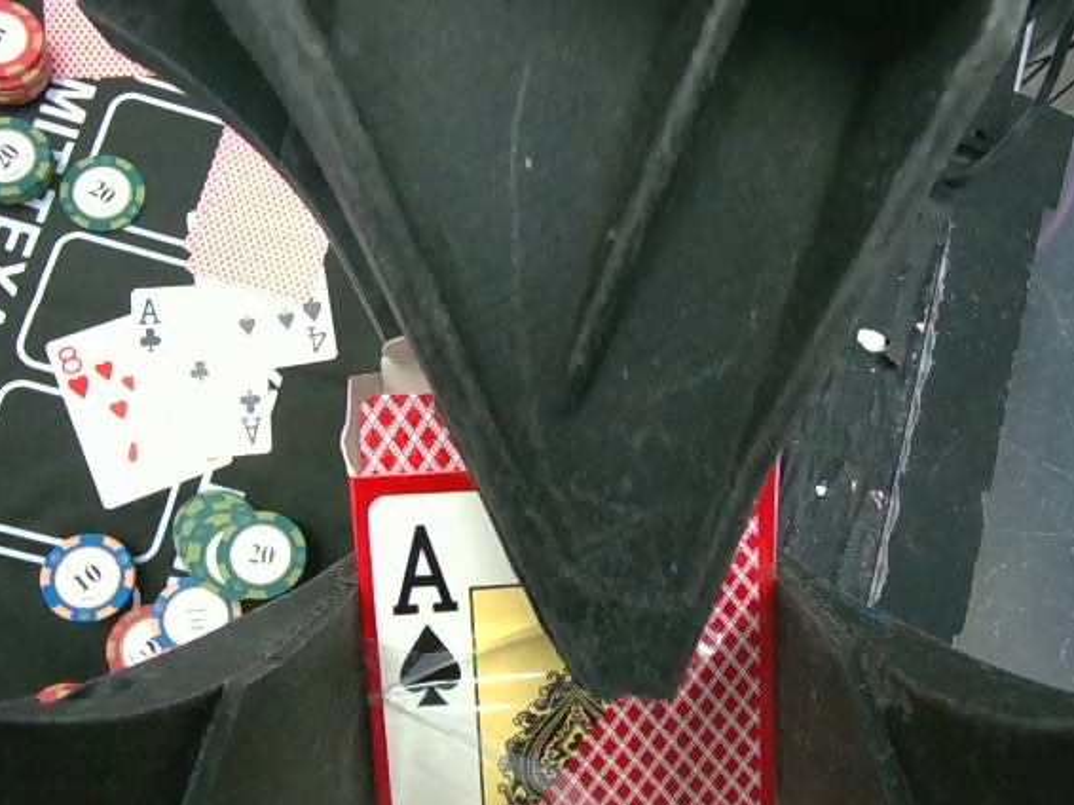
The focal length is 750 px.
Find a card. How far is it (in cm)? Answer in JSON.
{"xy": [131, 466], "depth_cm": 35.8}
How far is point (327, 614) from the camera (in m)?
0.10
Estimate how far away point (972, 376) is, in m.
0.42
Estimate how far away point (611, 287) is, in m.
0.07
